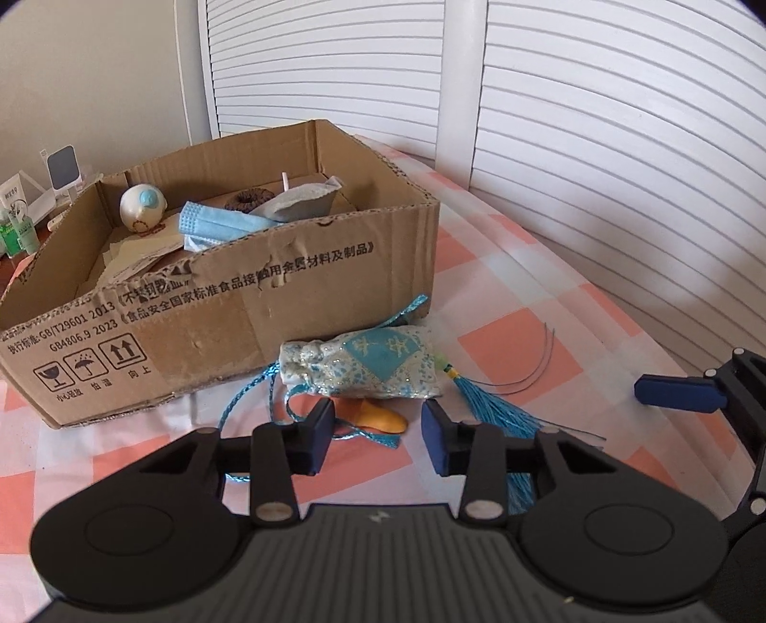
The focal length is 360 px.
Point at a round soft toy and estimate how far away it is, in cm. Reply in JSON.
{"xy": [141, 209], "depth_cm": 24.8}
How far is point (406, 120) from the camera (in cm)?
43.5
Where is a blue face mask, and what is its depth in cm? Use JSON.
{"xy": [215, 227], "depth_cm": 17.3}
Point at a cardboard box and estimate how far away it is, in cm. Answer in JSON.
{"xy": [215, 306], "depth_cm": 14.4}
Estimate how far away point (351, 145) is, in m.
0.25
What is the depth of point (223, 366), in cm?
16.8
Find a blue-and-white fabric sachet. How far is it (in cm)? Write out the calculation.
Pixel: (369, 367)
Edges: (278, 362), (436, 362)
Span in the image = 436 − 278 = 158 px
Physical span ≈ 7.5 cm
Distance = focal length × physical span ÷ span in the image = 360 × 7.5 ÷ 158 = 17.1 cm
